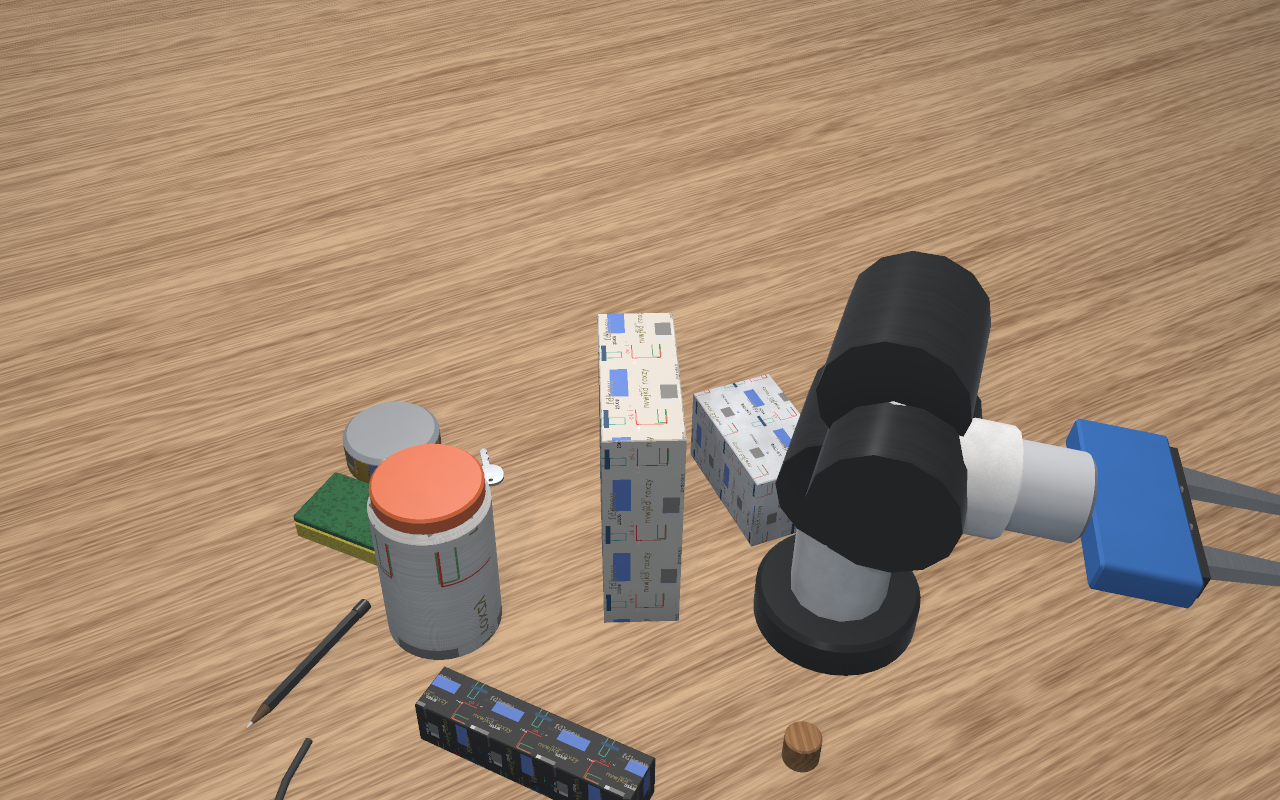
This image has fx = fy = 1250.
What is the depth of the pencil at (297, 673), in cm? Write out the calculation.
Actual span ≈ 13.2 cm
Endpoints: (246, 727), (368, 601)
Span in the image = √((368 - 246)² + (727 - 601)²) = 175 px
Depth = focal length × actual span / span in the image = 1250 × 13.2 / 175 = 94.3 cm
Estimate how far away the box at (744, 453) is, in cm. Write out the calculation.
Actual span ≈ 13.5 cm
Endpoints: (742, 532), (746, 380)
Span in the image = √((746 - 742)² + (532 - 380)²) = 152 px
Depth = focal length × actual span / span in the image = 1250 × 13.5 / 152 = 111.0 cm
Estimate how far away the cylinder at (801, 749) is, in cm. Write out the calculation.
Actual span ≈ 3.4 cm
Endpoints: (798, 771), (805, 722)
Span in the image = √((805 - 798)² + (771 - 722)²) = 49 px
Depth = focal length × actual span / span in the image = 1250 × 3.4 / 49 = 86.7 cm
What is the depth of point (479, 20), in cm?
186.6
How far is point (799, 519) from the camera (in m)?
0.864
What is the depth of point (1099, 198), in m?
1.485
